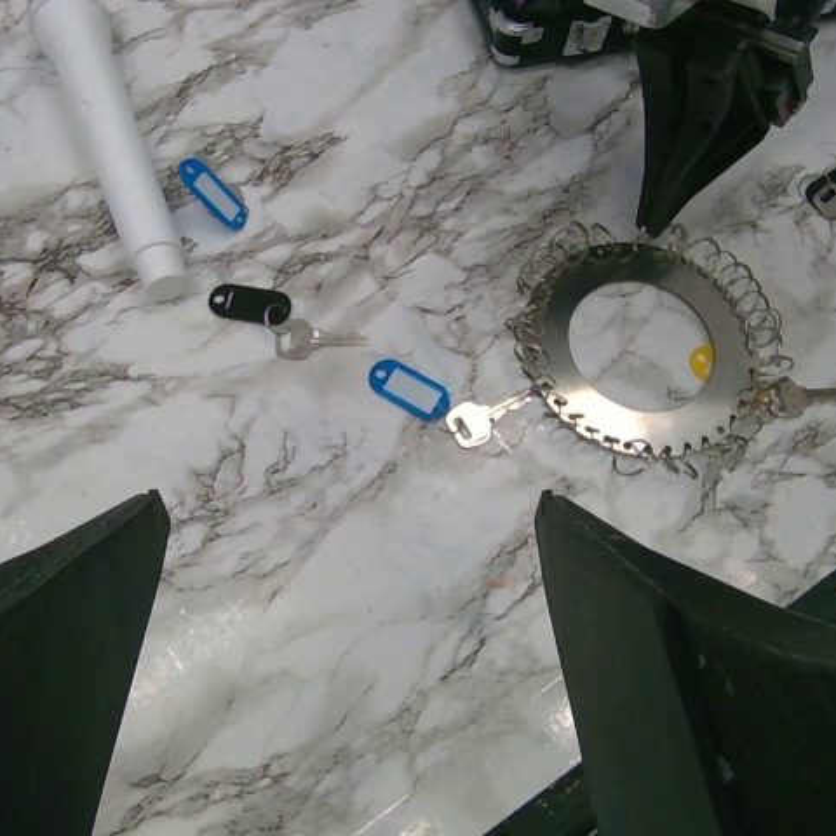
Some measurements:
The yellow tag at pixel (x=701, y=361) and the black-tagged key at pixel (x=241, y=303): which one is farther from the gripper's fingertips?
yellow tag
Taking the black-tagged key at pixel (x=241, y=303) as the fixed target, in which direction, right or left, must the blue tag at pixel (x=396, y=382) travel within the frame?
left
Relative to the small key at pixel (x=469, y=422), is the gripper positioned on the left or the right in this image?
left
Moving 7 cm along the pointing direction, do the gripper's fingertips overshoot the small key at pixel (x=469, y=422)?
nope
